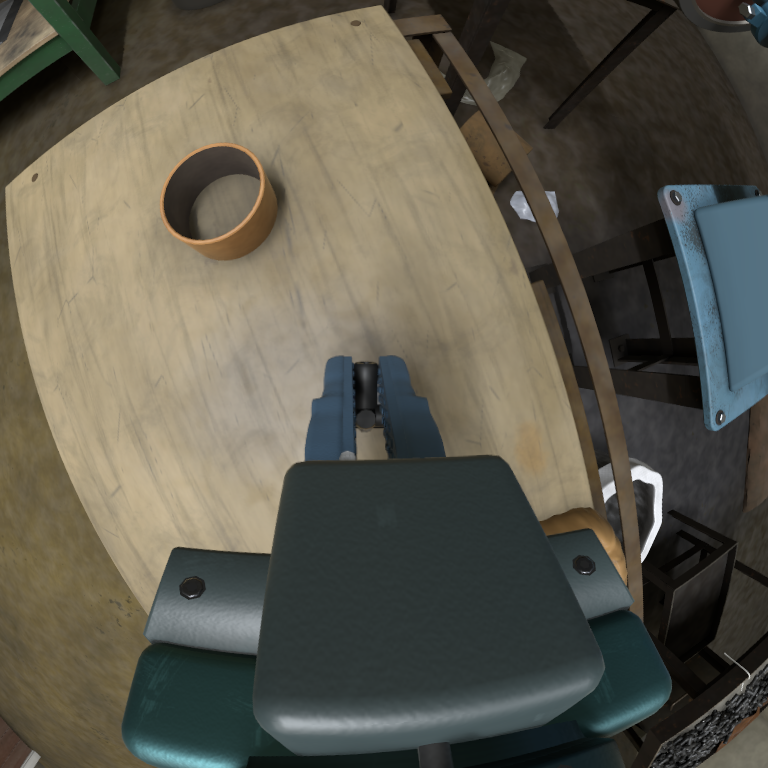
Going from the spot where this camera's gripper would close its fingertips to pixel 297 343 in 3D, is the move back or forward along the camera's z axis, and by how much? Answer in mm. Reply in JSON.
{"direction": "forward", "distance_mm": 100}

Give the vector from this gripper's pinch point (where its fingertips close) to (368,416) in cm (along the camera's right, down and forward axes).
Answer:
(0.2, 1.9, -0.5)

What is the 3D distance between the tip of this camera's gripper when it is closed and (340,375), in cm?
2.5

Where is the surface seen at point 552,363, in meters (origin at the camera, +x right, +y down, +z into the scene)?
(0.135, -0.016, 0.287)

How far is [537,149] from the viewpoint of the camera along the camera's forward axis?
667 mm

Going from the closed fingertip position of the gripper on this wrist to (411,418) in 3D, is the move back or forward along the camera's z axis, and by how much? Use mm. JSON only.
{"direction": "back", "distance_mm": 50}

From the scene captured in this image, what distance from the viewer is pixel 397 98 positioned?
258mm

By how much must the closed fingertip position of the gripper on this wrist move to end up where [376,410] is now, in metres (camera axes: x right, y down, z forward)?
(0.005, 0.016, -0.004)

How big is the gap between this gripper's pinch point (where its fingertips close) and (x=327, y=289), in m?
0.122

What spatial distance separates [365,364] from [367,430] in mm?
30

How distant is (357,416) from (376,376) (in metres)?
0.019

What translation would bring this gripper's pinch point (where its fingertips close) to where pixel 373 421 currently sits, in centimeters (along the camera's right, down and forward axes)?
(0.4, 2.1, -0.5)

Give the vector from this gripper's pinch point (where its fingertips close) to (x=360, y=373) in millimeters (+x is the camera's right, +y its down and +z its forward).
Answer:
(-2, 0, -9)

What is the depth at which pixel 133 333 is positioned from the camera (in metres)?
0.256

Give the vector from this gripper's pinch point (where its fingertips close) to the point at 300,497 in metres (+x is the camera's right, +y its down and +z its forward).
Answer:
(-0.002, 0.018, -0.125)

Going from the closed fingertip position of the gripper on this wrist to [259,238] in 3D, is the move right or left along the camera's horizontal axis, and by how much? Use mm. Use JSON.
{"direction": "left", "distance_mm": 80}

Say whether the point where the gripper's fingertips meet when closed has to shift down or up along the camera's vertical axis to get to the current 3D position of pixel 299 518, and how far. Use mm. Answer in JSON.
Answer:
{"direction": "down", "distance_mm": 20}

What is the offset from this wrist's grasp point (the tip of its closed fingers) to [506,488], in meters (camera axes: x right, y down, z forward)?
(0.024, 0.018, -0.123)

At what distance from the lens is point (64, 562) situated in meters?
0.647
